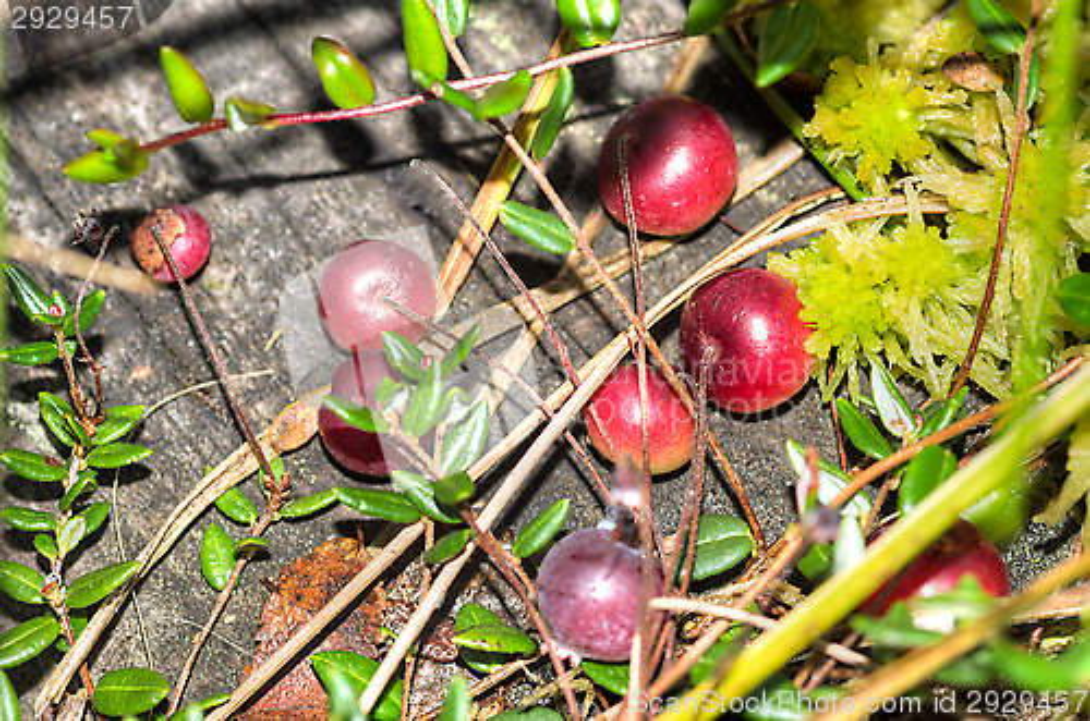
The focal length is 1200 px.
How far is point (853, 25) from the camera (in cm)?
12.0
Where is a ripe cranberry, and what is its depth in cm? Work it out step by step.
Position in the image: (945, 569)
Endpoints: (864, 602), (997, 552)
Size in the image = √((997 - 864)² + (602 - 552)²) = 142 px
True size ≈ 1.2 cm
Distance = focal length · true size / size in the image = 1200 · 1.2 / 142 = 10.1 cm
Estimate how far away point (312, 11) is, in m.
0.129
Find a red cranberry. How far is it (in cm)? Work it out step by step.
Position in the image: (746, 338)
Endpoints: (727, 273), (768, 408)
Size in the image = √((768 - 727)² + (408 - 273)²) = 141 px
True size ≈ 1.4 cm
Distance = focal length · true size / size in the image = 1200 · 1.4 / 141 = 11.9 cm
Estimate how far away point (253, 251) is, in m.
0.127
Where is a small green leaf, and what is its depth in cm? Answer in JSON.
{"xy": [554, 114], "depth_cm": 10.8}
